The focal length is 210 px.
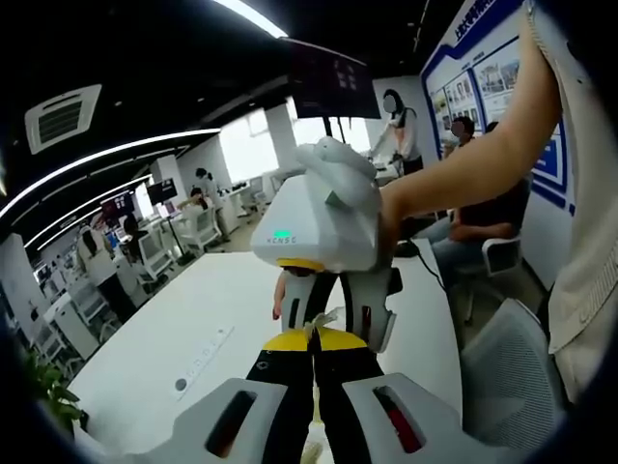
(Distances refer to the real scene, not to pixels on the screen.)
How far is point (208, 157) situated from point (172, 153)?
149.4cm

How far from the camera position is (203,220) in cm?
274.0

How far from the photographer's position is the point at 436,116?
9.811 ft

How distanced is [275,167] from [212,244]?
252.6cm

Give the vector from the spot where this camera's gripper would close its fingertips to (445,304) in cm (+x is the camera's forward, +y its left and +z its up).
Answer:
(27.9, -32.8, -12.5)

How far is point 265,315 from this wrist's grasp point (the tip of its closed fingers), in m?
0.482

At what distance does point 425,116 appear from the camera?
11.106 ft

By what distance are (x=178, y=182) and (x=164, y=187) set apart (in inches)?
132.92

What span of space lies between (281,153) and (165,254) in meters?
3.612

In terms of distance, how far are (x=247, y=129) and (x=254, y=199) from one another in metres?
1.994

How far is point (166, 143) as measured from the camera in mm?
4322

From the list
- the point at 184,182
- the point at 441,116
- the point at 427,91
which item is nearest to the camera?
the point at 441,116

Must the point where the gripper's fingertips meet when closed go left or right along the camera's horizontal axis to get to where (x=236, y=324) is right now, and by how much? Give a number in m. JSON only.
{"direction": "left", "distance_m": 0.224}

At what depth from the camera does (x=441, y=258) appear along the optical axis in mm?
915

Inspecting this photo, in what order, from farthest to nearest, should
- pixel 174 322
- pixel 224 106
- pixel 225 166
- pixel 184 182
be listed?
pixel 184 182
pixel 225 166
pixel 224 106
pixel 174 322

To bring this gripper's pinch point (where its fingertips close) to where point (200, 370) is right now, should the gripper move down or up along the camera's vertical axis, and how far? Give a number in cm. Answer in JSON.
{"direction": "down", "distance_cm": 30.0}

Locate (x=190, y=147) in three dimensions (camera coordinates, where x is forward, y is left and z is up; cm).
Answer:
(534.8, 394.0, 273.2)

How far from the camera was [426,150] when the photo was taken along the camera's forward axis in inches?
145.92

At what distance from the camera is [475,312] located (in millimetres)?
964

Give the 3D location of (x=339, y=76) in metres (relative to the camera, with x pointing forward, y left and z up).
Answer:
(0.697, -0.115, 0.673)

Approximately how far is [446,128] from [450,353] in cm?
378.7

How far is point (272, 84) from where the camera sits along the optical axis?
3453 millimetres

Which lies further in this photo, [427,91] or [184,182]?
[184,182]

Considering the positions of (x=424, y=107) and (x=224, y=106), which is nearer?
(x=424, y=107)

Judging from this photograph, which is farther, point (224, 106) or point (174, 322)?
point (224, 106)

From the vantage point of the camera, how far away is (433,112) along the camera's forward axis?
10.328 feet

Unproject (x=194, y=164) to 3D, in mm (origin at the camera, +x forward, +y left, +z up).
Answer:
(5527, 3790, 2157)
